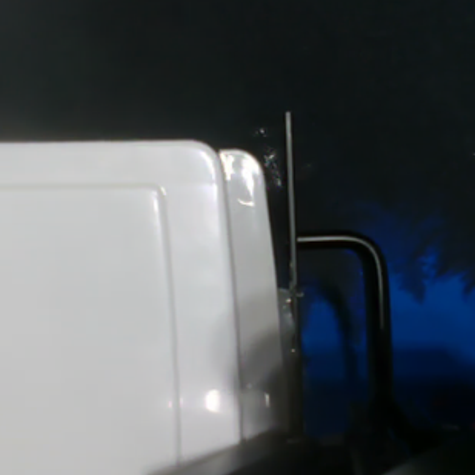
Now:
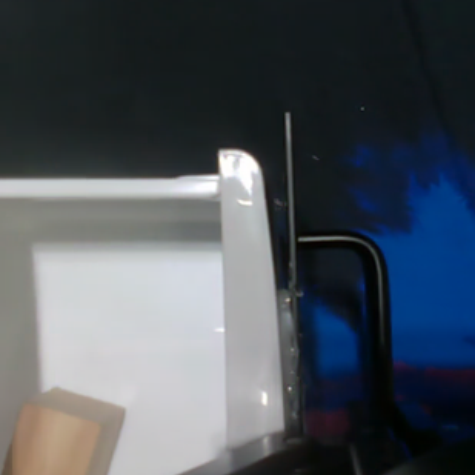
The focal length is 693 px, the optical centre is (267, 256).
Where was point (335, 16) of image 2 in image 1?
out of view
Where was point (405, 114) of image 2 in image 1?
out of view
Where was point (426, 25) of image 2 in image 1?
out of view
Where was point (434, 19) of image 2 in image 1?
out of view
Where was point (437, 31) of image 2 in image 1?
out of view
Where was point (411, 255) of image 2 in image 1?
out of view
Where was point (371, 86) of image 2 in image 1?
out of view
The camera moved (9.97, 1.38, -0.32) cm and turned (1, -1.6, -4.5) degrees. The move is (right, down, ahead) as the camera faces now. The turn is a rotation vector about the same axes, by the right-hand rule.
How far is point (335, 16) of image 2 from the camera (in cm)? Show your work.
Same point in image 1: out of view, so can't triangulate
Depth by eye ≈ 36.9 cm
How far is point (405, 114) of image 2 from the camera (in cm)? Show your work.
Same point in image 1: out of view, so can't triangulate
Depth by eye ≈ 36.7 cm
